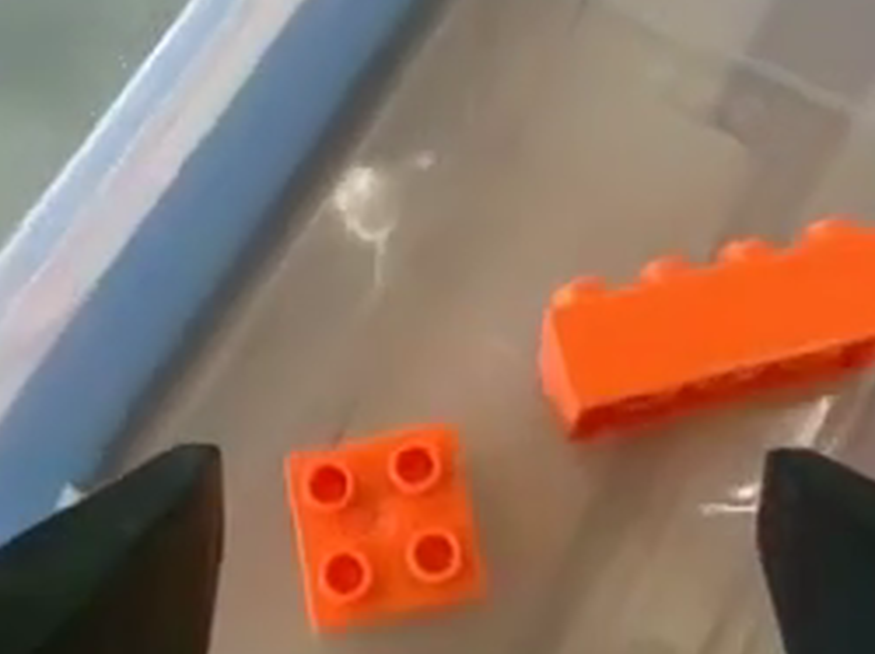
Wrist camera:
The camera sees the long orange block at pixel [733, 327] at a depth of 20 cm.
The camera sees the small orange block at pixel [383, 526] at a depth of 20 cm.
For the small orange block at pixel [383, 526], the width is 3 cm.
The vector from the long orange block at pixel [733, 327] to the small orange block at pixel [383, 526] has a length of 7 cm.
